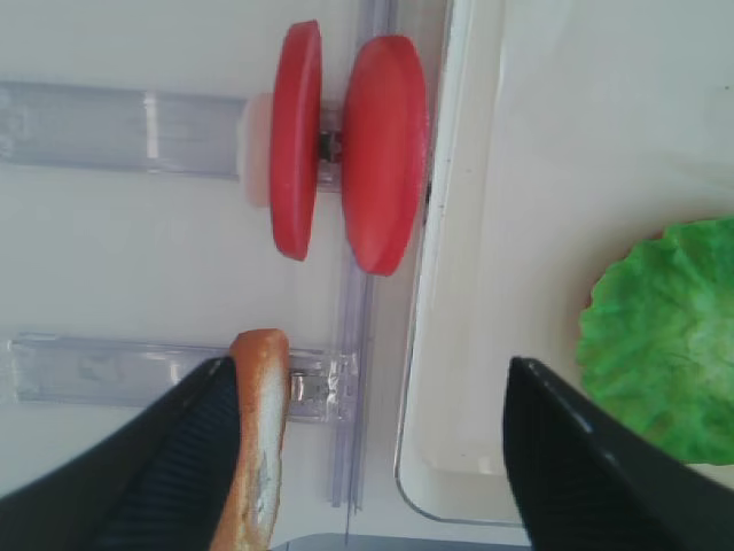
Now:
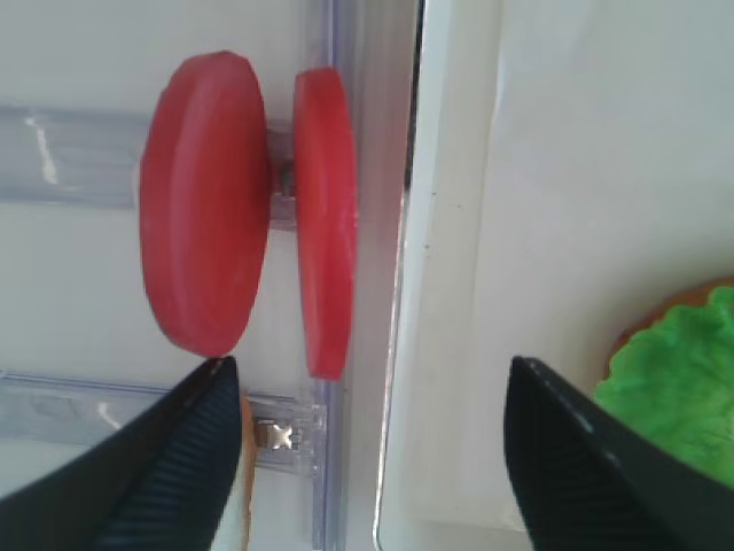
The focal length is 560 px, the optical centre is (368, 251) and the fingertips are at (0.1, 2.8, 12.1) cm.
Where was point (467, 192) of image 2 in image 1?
[475, 158]
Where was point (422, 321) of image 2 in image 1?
[439, 275]
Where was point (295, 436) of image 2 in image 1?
[323, 387]
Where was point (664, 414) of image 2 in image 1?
[636, 338]
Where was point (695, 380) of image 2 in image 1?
[658, 306]
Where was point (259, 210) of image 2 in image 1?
[314, 174]
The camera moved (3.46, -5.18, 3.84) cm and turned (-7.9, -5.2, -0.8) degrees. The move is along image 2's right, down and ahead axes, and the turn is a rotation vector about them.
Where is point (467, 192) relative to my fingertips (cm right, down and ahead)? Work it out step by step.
In image 1: (475, 158)
Lens distortion: small
Without the rotation = (475, 158) rotated by (7.9, 5.2, 0.8) degrees = (535, 75)
Parallax in y = 75 - 192 = -117 px
Pixels from centre = 75 - 251 = -176 px
Depth = (focal length * move down - pixels from centre * move ahead) / parallax = (560 * (-5.18) - (-176) * 3.84) / (-117) = (-2900.8 - (-675.84)) / (-117) = -2224.96 / (-117) = 19.0 cm
Right of the camera = (x - centre x) * depth / focal length = (467 - 368) * 19.0 / 560 = 3.4 cm
Down from the camera = (y - centre y) * depth / focal length = (192 - 251) * 19.0 / 560 = -2.0 cm
Offset = (right, down, depth) - fingertips = (3.4, -2.0, 19.0) - (0.1, 2.8, 12.1) = (3.3, -4.8, 6.9) cm
Between the fingers? no
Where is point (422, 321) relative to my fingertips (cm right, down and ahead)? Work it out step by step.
In image 1: (439, 275)
Lens distortion: small
Without the rotation = (439, 275) rotated by (7.9, 5.2, 0.8) degrees = (492, 199)
Parallax in y = 199 - 321 = -122 px
Pixels from centre = 199 - 251 = -52 px
Depth = (focal length * move down - pixels from centre * move ahead) / parallax = (560 * (-5.18) - (-52) * 3.84) / (-122) = (-2900.8 - (-199.68)) / (-122) = -2701.12 / (-122) = 22.1 cm
Right of the camera = (x - centre x) * depth / focal length = (422 - 368) * 22.1 / 560 = 2.1 cm
Down from the camera = (y - centre y) * depth / focal length = (321 - 251) * 22.1 / 560 = 2.8 cm
Offset = (right, down, depth) - fingertips = (2.1, 2.8, 22.1) - (0.1, 2.8, 12.1) = (2.0, 0.0, 10.0) cm
Between the fingers? no
